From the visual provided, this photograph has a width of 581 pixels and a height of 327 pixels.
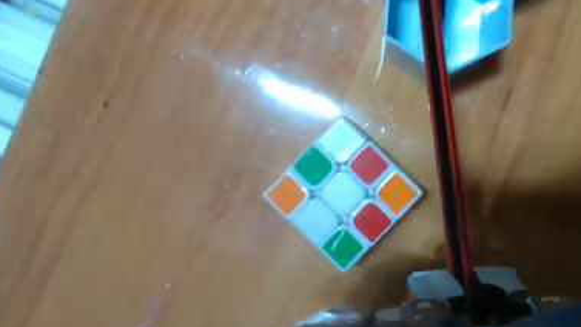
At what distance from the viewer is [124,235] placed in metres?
0.40

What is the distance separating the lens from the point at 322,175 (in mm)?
333

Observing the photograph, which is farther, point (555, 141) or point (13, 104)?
point (13, 104)

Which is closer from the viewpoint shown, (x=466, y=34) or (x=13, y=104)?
(x=466, y=34)

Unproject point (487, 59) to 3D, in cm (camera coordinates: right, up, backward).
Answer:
(10.9, 5.7, -37.6)

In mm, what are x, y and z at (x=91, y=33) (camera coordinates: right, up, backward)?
(-112, 74, -401)

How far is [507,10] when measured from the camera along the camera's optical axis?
0.982 ft

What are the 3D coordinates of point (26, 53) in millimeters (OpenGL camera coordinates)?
(-149, 63, -408)

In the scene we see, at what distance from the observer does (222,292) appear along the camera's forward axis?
0.40 meters

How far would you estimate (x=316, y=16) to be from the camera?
15.21 inches

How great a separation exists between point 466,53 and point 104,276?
0.24 meters

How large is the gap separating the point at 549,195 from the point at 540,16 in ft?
0.32

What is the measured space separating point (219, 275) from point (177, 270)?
24mm

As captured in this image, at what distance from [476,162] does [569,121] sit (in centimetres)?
5.5

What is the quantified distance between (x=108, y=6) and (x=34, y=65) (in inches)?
2.13

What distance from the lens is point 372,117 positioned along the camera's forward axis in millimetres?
385

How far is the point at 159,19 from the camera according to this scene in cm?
39.6

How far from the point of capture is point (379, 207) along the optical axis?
33.0 centimetres

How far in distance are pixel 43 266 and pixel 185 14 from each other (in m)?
0.16

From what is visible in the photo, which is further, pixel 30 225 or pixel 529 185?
pixel 30 225

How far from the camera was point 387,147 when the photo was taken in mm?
384
